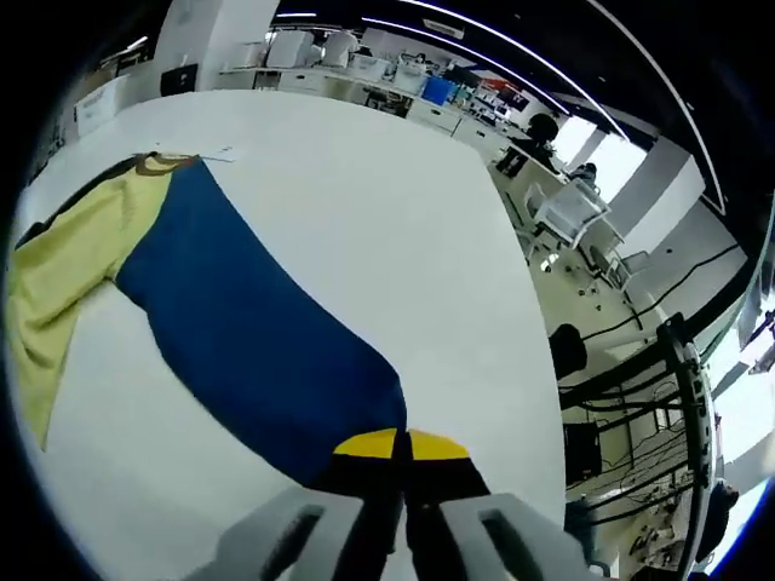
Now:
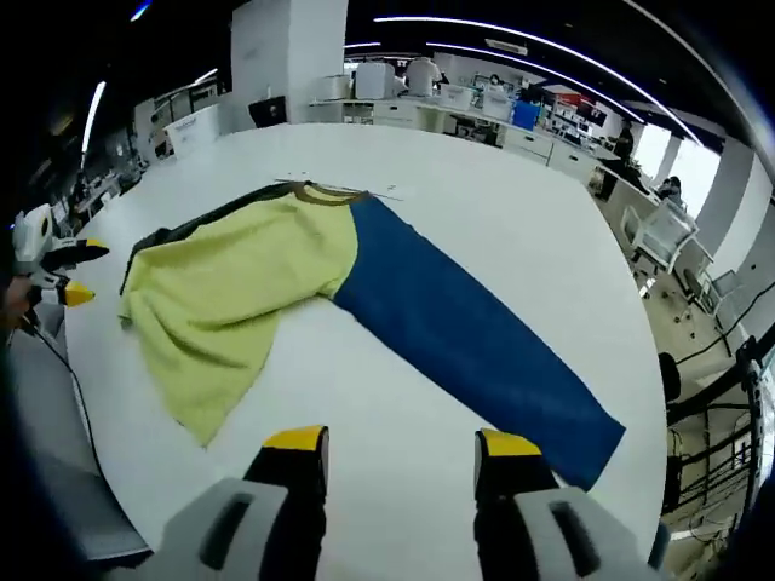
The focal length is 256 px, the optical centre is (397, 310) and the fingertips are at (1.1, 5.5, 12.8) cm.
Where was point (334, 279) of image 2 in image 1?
[117, 258]
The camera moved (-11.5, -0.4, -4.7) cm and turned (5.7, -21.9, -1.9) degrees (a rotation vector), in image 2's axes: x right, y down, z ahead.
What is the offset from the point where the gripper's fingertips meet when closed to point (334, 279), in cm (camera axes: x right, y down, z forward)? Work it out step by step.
Match in image 1: (117, 258)
Lens distortion: too large to triangulate
Estimated depth ~ 24.9 cm
Right of the camera ~ -6.3 cm
Down from the camera ~ -3.2 cm
Offset = (right, down, depth) - fingertips = (-6.3, -3.2, 24.9) - (1.1, 5.5, 12.8) = (-7.4, -8.7, 12.1) cm
Between the fingers? no
